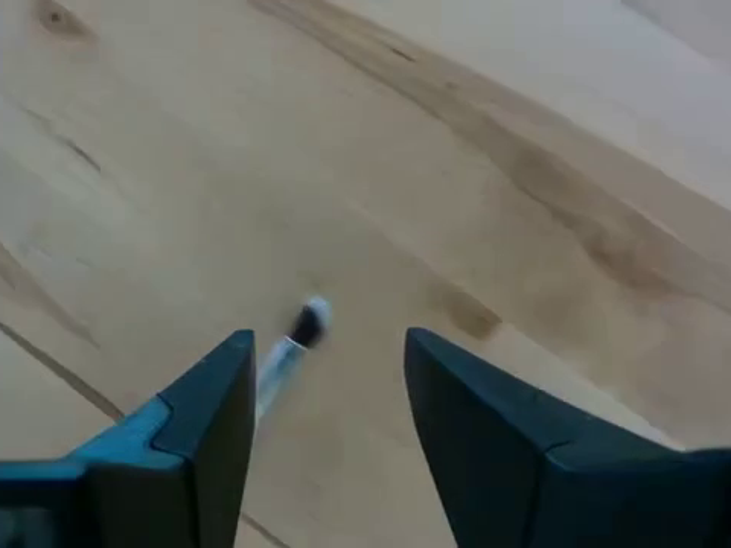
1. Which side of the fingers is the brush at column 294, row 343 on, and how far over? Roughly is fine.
Left 1 cm.
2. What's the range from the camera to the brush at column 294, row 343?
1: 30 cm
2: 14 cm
2: 14 cm
